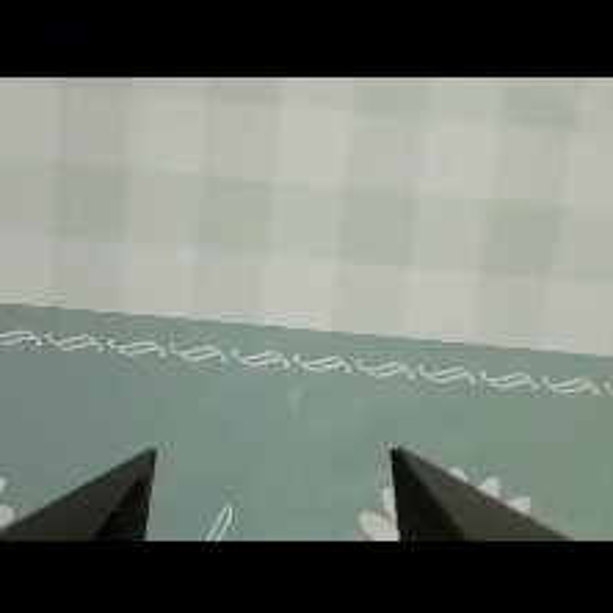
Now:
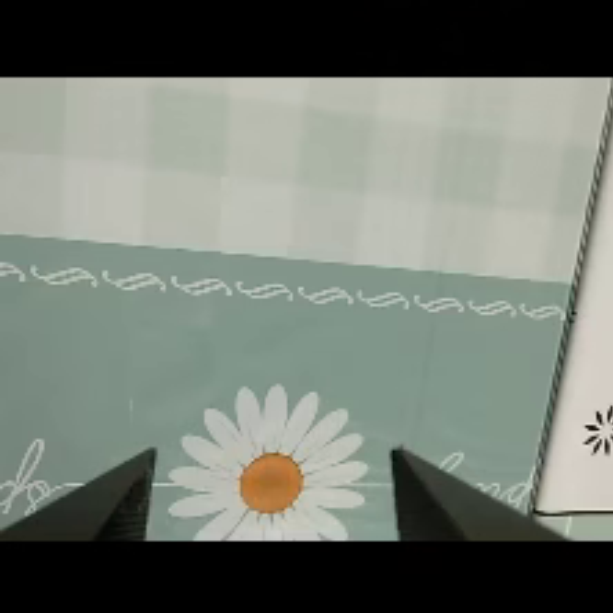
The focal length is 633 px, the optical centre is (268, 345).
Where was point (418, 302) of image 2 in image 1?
[608, 388]
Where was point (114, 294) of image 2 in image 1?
[302, 374]
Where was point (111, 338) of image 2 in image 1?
[297, 415]
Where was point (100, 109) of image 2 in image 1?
[297, 210]
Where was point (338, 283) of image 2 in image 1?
[520, 367]
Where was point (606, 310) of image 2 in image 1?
out of view
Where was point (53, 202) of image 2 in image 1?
[253, 293]
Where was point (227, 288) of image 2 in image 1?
[407, 371]
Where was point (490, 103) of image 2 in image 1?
out of view
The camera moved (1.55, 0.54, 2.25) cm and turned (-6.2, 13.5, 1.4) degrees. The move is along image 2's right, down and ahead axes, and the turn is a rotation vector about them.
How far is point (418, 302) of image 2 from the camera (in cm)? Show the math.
Same point in image 1: (608, 388)
Lens distortion: small
Without the rotation = (608, 388) rotated by (6.2, -13.5, -1.4) degrees = (434, 312)
Disparity in x = 434 − 418 = 16 px
Pixels from centre = 434 − 268 = 166 px
Depth = (focal length × move right − pixels from centre × move ahead) / disparity = (633 × 1.55 − 166 × 2.25) / 16 = (981.15 − 373.5) / 16 = 607.65 / 16 = 38.0 cm
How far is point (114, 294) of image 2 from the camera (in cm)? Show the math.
Same point in image 1: (302, 374)
Lens distortion: small
Without the rotation = (302, 374) rotated by (6.2, -13.5, -1.4) degrees = (151, 306)
Disparity in x = 151 − 114 = 37 px
Pixels from centre = 151 − 268 = -117 px
Depth = (focal length × move right − pixels from centre × move ahead) / disparity = (633 × 1.55 − (-117) × 2.25) / 37 = (981.15 − (-263.25)) / 37 = 1244.4 / 37 = 33.6 cm
